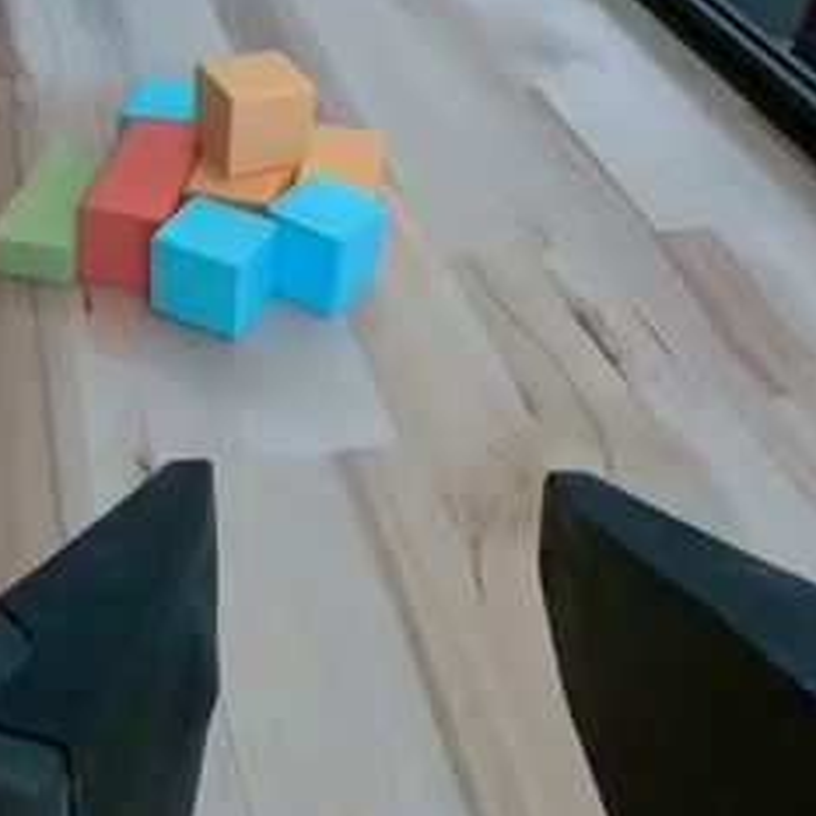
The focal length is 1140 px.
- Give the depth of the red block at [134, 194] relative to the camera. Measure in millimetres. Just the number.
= 362
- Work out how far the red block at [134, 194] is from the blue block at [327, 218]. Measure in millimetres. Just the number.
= 62
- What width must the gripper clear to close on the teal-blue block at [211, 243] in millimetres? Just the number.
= 39
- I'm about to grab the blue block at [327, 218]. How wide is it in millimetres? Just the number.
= 33
